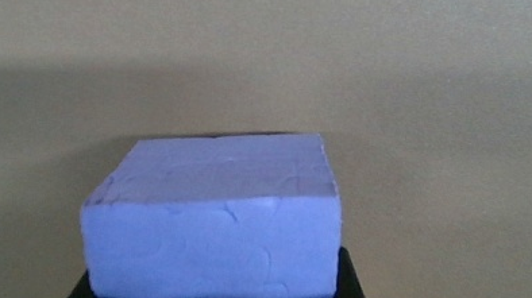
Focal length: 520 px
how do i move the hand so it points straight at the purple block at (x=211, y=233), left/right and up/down 0.2 cm left, 2.3 cm up
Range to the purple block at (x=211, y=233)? 13.4 cm
